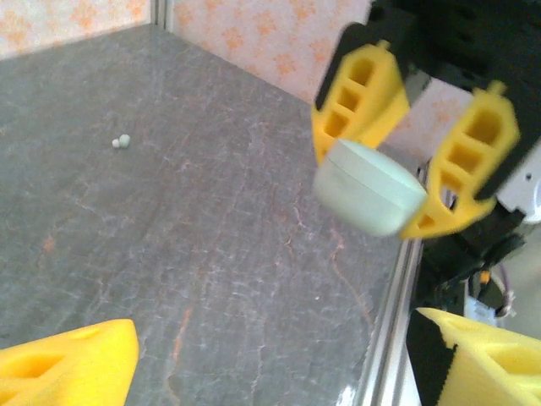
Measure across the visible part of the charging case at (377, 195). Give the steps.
True size: about 3.9 cm
Endpoints: (324, 159), (410, 218)
Size in pixels = sqrt((410 - 324)^2 + (218 - 159)^2) = 104 px
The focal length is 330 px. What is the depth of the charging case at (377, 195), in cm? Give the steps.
Depth = focal length * true size / size in pixels = 330 * 3.9 / 104 = 12.4 cm
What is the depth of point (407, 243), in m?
0.513
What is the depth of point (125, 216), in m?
0.407
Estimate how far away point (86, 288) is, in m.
0.335
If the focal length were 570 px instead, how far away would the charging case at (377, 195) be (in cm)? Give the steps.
Depth = focal length * true size / size in pixels = 570 * 3.9 / 104 = 21.4 cm
